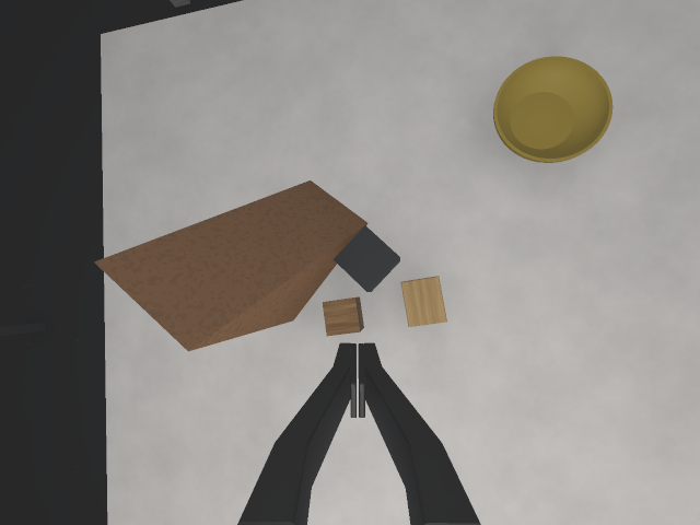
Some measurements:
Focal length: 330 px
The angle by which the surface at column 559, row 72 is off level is 51°.
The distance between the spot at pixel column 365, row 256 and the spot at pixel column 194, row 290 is 14.1 cm.
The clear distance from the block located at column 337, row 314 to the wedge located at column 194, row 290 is 1.7 cm.
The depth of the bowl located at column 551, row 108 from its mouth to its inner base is 2.1 cm.
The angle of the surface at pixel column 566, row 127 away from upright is 89°.
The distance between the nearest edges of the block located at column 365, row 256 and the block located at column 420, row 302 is 1.4 cm.
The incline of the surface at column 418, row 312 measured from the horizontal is 0°.
